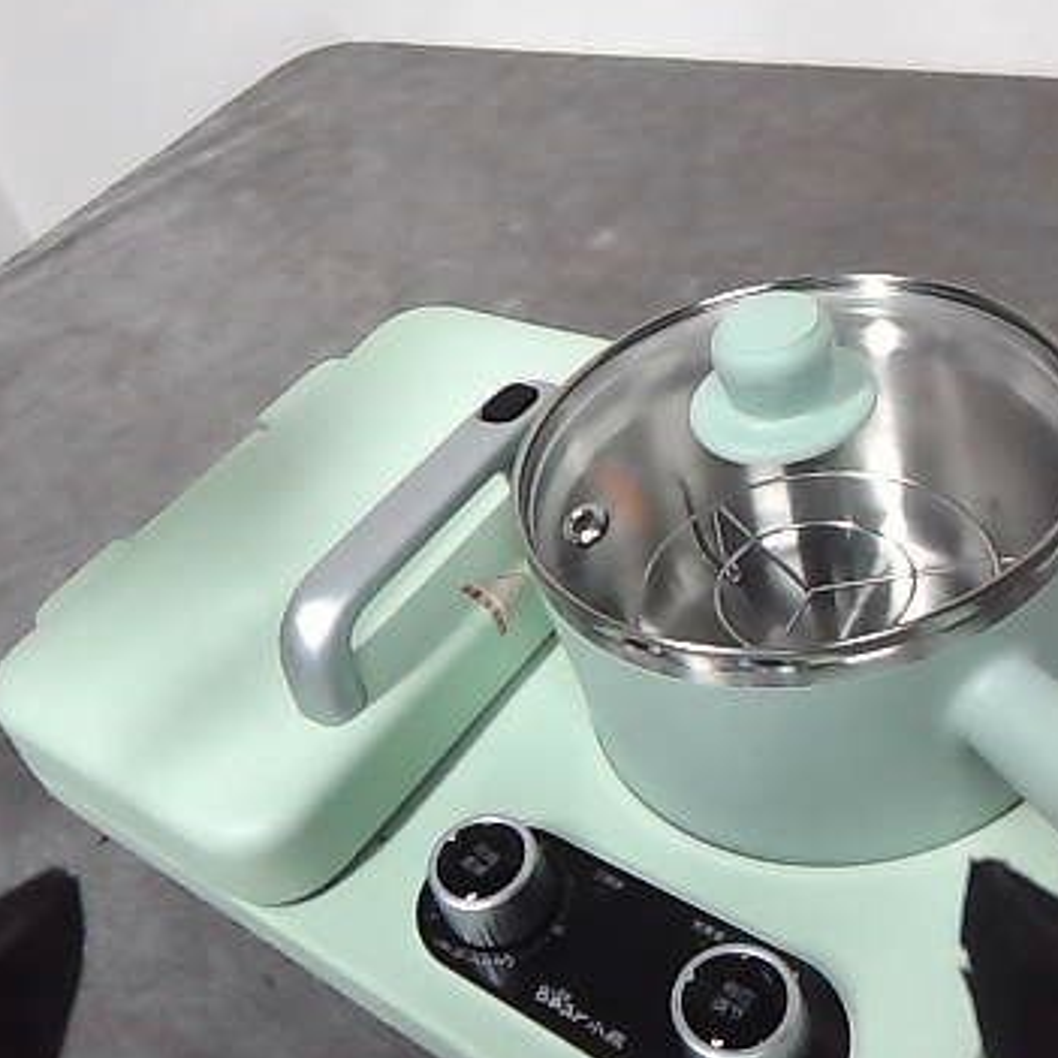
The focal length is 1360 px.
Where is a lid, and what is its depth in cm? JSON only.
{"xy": [809, 474], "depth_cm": 36.5}
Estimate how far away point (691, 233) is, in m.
0.734
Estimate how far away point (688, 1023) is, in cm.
33.7
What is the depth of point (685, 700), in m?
0.342
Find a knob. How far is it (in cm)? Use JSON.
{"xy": [492, 881], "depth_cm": 38.2}
